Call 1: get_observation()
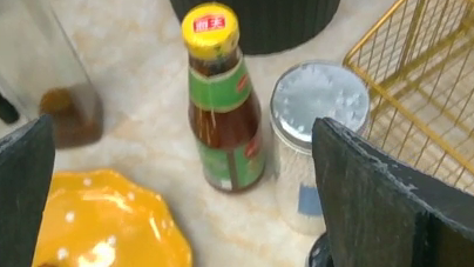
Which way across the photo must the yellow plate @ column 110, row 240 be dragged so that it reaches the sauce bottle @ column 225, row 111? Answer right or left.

right

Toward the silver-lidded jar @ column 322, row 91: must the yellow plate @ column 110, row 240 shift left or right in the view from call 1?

right

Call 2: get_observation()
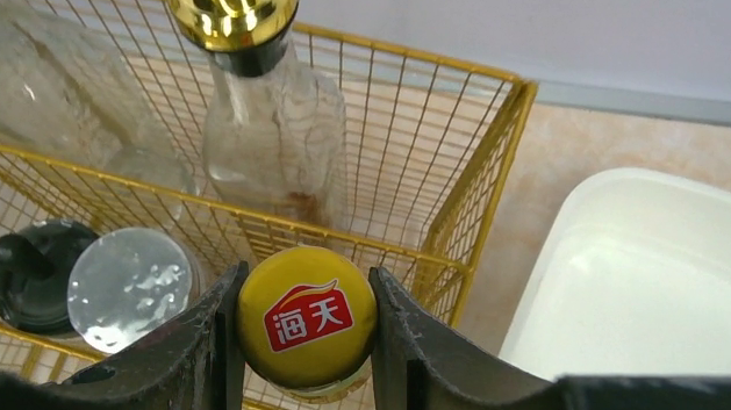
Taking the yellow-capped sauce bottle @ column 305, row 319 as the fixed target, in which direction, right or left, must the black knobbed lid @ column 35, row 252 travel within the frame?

right

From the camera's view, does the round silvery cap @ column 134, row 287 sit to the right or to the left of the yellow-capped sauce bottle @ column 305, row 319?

left

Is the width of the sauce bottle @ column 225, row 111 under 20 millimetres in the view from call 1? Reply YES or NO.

NO

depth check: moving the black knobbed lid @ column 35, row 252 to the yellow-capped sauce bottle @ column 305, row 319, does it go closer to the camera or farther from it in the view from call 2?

closer

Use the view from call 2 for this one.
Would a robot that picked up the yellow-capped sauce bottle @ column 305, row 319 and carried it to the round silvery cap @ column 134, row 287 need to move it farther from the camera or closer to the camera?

farther

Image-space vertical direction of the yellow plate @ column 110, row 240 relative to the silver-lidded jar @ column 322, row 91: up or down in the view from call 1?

down

